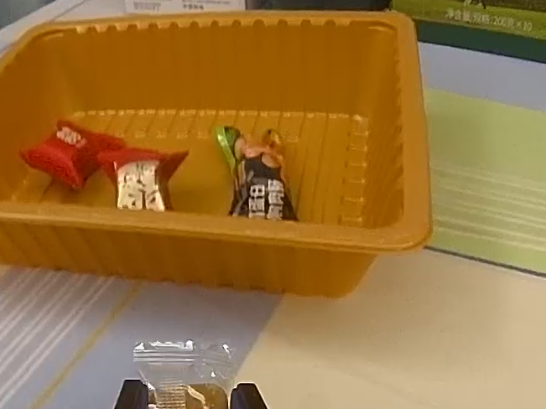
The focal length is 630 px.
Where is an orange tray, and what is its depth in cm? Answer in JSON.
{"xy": [337, 82], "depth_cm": 39.5}
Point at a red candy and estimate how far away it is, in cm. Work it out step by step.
Position in the image: (66, 154)
Endpoints: (55, 132), (93, 171)
Size in pixels = √((93 - 55)² + (171 - 132)²) = 54 px
Physical size ≈ 3.4 cm
Depth = focal length × physical size / size in pixels = 630 × 3.4 / 54 = 39.7 cm
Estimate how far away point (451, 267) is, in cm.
30.2
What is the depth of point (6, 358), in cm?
29.6
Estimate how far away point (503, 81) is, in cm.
43.9
